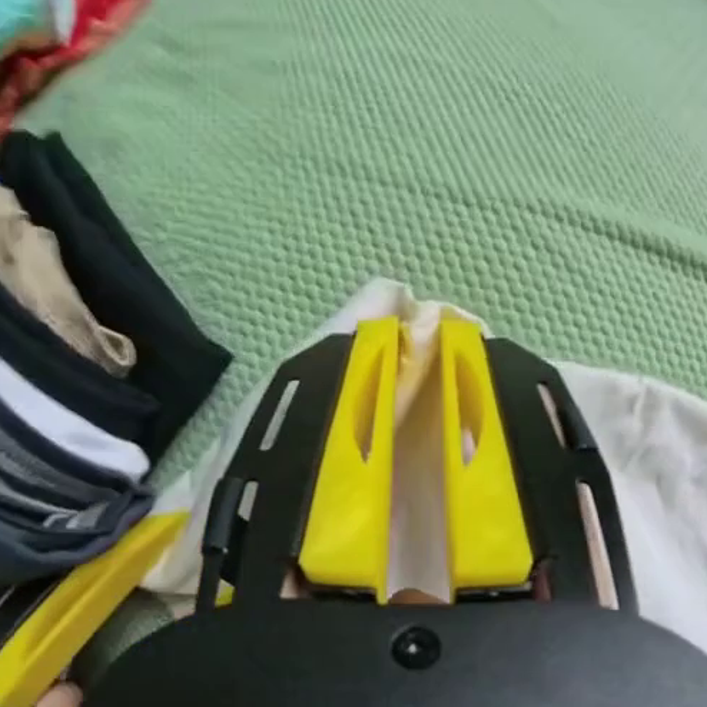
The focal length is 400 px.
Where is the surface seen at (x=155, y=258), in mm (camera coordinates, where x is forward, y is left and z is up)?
(203, 108, 50)

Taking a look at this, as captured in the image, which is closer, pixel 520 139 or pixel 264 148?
pixel 520 139

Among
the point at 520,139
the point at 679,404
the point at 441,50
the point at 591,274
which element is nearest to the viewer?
the point at 679,404

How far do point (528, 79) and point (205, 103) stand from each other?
0.195 meters

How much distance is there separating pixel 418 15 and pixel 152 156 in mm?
192

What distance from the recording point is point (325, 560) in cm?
6.3

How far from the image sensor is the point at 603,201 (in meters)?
0.156

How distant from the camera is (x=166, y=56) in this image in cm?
24.6

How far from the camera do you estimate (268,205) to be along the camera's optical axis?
18.6 centimetres

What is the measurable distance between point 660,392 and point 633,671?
0.394 feet

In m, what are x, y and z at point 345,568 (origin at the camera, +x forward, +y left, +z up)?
(0.061, 0.002, -0.035)

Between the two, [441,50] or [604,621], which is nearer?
[604,621]

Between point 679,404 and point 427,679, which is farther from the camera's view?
point 679,404

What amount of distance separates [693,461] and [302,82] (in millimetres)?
274

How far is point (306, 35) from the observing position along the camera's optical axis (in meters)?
0.218

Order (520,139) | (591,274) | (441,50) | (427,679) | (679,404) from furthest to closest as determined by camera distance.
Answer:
(441,50) → (520,139) → (591,274) → (679,404) → (427,679)

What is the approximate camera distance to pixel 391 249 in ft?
0.551

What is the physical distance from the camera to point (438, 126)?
0.589 ft

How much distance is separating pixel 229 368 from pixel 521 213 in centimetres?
14.5

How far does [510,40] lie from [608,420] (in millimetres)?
227

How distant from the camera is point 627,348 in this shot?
0.454ft

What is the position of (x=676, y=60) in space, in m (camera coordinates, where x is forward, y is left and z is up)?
(0.169, -0.210, 0.203)

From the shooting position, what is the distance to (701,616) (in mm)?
99
